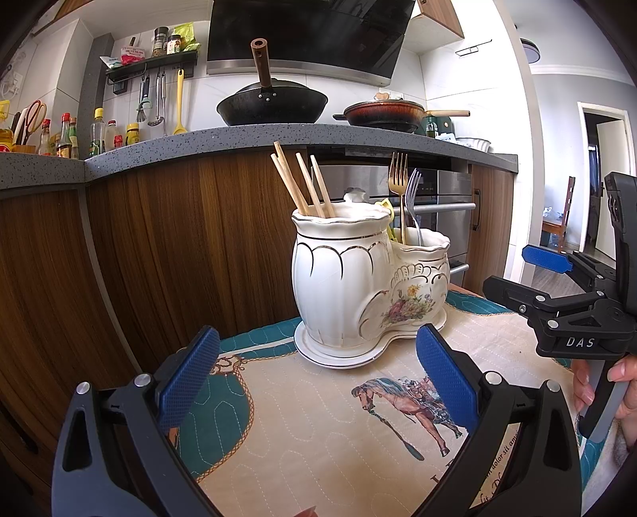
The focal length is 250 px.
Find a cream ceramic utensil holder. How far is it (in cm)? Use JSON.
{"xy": [361, 286], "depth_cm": 18.5}
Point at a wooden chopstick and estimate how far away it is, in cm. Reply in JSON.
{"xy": [317, 171], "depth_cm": 24.0}
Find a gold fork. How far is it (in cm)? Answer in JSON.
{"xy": [397, 180], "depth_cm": 30.0}
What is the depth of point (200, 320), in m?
0.47
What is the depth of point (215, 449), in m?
0.14
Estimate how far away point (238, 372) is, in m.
0.22
